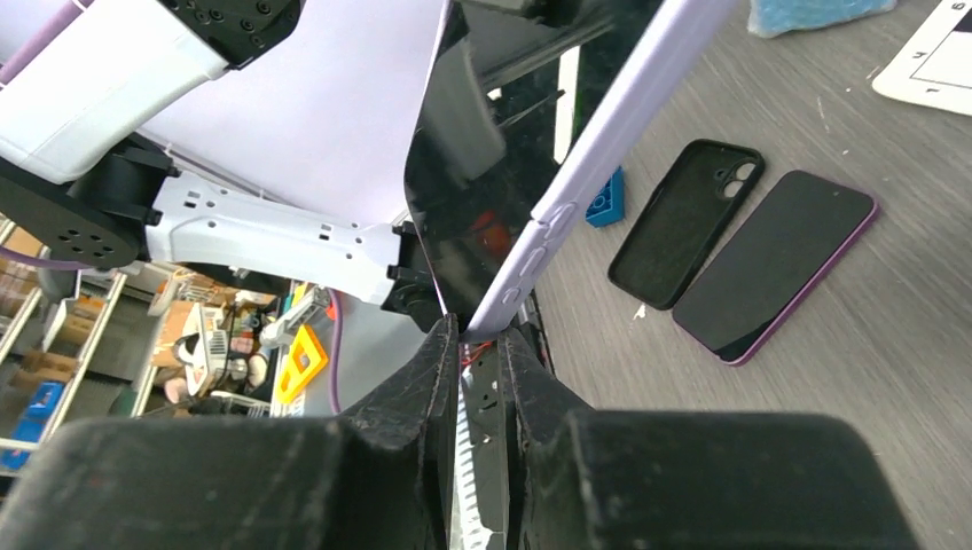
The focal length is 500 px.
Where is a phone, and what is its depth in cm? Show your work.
Position in the image: (815, 214)
Edge pixels: (703, 344), (839, 184)
Size in pixels = √((839 − 703)² + (344 − 184)²) = 210 px
True size ≈ 14.5 cm
Distance = focal length × true size / size in pixels = 500 × 14.5 / 210 = 34.5 cm
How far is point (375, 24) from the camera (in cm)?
59.4
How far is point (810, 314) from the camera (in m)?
0.33
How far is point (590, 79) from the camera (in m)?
0.08
